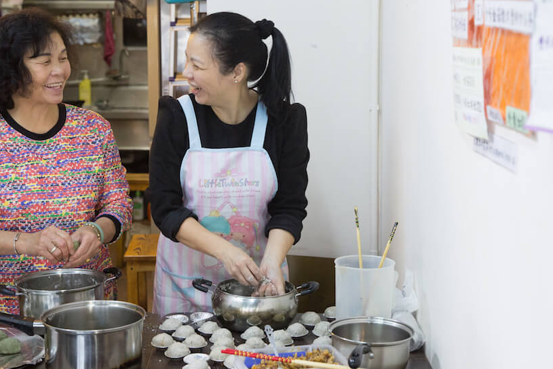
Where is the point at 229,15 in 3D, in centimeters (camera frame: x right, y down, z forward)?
(-14, -50, 202)

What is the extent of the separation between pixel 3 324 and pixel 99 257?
49cm

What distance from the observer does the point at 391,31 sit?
7.62ft

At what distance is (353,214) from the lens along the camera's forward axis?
269 cm

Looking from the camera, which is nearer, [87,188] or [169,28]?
[87,188]

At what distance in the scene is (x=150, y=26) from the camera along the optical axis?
14.0ft

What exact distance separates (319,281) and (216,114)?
993 mm

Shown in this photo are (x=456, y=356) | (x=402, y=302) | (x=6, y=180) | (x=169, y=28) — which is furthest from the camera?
(x=169, y=28)

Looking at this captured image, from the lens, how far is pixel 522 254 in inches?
39.5

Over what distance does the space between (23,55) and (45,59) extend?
7cm

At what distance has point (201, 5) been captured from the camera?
3434mm

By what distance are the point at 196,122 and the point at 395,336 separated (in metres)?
0.91

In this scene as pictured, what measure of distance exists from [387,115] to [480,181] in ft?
4.10

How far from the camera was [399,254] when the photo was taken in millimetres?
2140

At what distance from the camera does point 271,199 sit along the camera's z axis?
2.17m

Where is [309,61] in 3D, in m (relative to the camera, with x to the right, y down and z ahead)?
(0.13, -0.48, 2.66)

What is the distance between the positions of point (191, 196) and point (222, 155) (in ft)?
0.52

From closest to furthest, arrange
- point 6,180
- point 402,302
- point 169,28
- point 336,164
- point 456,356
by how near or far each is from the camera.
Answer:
point 456,356, point 402,302, point 6,180, point 336,164, point 169,28

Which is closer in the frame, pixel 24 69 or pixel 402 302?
pixel 402 302

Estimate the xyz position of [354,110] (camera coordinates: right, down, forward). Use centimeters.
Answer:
(30, -29, 264)

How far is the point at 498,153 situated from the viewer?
1.12 metres

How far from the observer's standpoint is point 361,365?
144 centimetres

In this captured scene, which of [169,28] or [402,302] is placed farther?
[169,28]
